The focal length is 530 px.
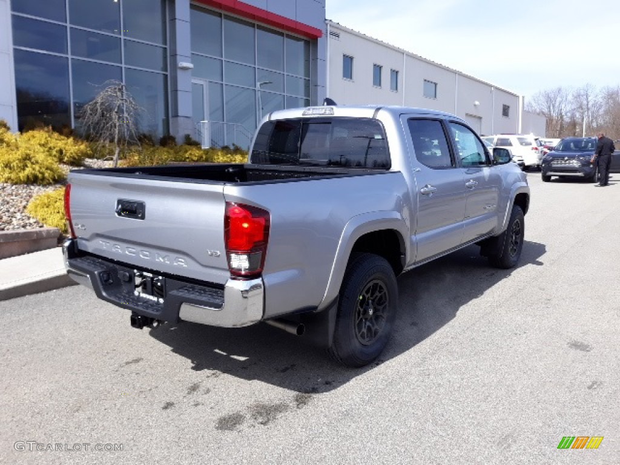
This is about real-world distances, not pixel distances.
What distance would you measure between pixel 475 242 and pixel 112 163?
30.2 ft

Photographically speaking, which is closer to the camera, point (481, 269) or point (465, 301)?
point (465, 301)

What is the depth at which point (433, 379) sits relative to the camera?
12.1 ft

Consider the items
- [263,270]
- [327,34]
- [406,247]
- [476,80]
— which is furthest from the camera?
[476,80]

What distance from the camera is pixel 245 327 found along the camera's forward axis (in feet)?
15.4

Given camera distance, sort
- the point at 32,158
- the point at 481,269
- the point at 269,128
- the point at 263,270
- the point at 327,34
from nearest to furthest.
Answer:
the point at 263,270 → the point at 269,128 → the point at 481,269 → the point at 32,158 → the point at 327,34

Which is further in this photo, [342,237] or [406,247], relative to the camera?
[406,247]

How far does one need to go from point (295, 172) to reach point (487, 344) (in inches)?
87.5

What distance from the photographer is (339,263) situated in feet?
11.5

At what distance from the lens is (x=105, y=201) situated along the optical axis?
3.66m

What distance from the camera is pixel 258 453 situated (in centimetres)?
283

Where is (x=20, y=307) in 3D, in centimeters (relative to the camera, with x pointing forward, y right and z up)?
(528, -288, -75)

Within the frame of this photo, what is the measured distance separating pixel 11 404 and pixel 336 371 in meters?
2.15

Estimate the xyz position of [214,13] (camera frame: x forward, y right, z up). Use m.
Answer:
(18.39, -3.31, 7.61)

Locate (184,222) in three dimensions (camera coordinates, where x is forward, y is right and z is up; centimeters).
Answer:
(313, -74, 6)

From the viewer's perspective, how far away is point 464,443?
293 centimetres

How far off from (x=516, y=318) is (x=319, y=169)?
2317 millimetres

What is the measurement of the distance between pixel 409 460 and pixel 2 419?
7.89 ft

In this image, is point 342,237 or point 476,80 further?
point 476,80

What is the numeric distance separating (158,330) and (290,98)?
18749 mm

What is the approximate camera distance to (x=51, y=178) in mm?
9492

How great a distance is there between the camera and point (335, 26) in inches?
926

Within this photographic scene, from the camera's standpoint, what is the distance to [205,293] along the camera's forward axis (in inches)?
124
